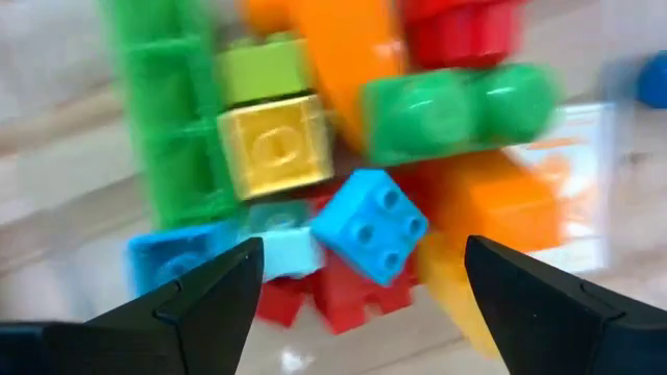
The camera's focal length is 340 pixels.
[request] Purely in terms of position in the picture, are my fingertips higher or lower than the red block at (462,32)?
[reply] lower
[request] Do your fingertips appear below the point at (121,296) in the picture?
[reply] no
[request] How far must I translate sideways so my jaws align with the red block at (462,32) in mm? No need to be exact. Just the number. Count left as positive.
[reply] -34
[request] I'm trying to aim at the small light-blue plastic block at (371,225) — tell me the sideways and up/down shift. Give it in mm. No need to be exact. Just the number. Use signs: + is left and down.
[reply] (-3, -1)
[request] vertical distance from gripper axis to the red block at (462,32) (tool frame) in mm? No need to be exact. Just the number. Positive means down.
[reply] -67
